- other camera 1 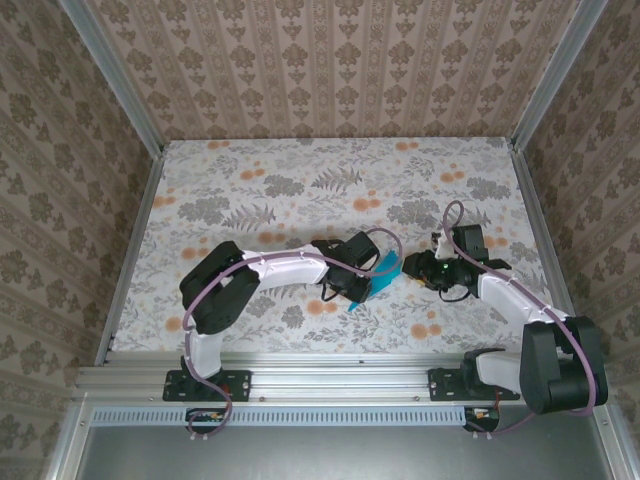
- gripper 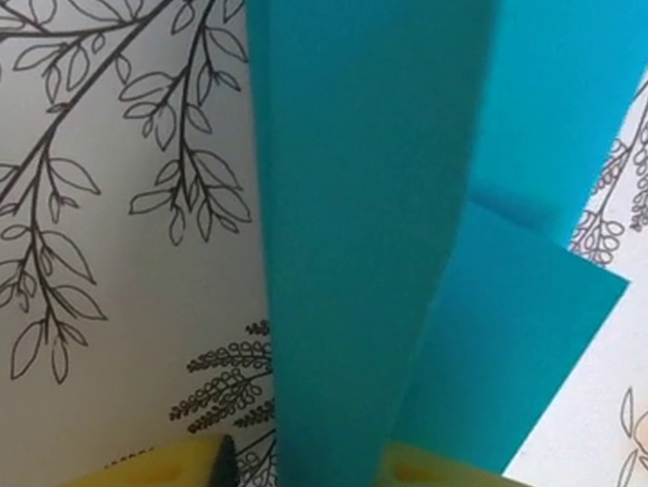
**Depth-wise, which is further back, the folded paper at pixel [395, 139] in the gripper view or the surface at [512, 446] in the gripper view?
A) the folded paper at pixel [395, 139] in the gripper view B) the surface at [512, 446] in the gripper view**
B) the surface at [512, 446] in the gripper view

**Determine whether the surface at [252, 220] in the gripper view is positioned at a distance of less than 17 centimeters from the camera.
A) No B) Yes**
B) Yes

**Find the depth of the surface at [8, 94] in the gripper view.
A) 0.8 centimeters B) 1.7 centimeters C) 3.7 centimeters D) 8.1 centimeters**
D) 8.1 centimeters

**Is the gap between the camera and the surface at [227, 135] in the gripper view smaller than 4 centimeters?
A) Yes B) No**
B) No

